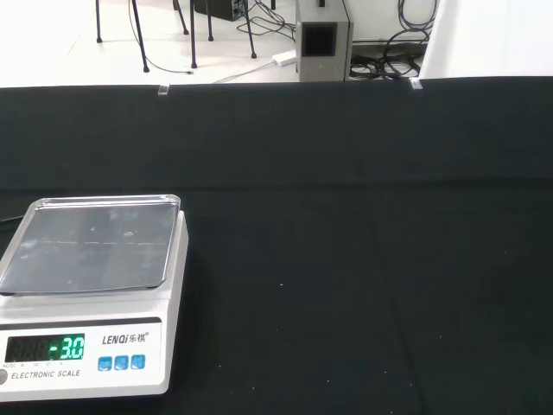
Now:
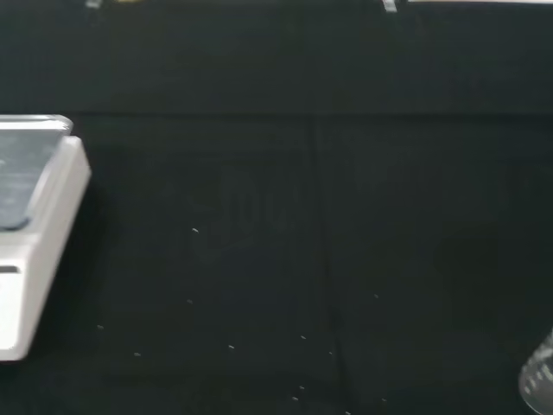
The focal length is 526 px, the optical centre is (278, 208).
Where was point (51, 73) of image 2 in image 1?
[143, 156]
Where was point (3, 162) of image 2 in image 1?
[132, 234]
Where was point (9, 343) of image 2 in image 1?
[159, 379]
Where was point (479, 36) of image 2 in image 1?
[501, 111]
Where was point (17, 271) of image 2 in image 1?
[159, 320]
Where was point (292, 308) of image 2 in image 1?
[374, 347]
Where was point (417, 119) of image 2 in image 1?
[457, 185]
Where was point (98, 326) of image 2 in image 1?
[219, 365]
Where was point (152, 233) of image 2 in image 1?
[249, 288]
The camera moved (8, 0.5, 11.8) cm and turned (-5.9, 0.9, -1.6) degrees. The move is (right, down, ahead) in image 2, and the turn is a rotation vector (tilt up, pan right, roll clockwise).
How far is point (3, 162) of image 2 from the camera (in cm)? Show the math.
Same point in image 1: (132, 234)
Lens distortion: small
With the camera's turn undone = (132, 234) rotated by (5.9, -0.9, 1.6) degrees = (123, 176)
Shift in x = 123 - 3 = 120 px
Pixels from centre = 123 - 278 = -155 px
Depth = (focal length * move right - pixels from centre * move ahead) / shift = (526 * 8 - (-155) * 11.8) / 120 = (4208 - (-1829)) / 120 = 6037 / 120 = 50.3 cm
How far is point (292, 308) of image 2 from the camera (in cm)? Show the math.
Same point in image 1: (374, 347)
Lens distortion: small
With the camera's turn undone = (374, 347) rotated by (5.9, -0.9, 1.6) degrees = (360, 293)
Shift in x = 360 - 292 = 68 px
Pixels from centre = 360 - 278 = 82 px
Depth = (focal length * move right - pixels from centre * move ahead) / shift = (526 * 8 - 82 * 11.8) / 68 = (4208 - 967.6) / 68 = 3240.4 / 68 = 47.7 cm
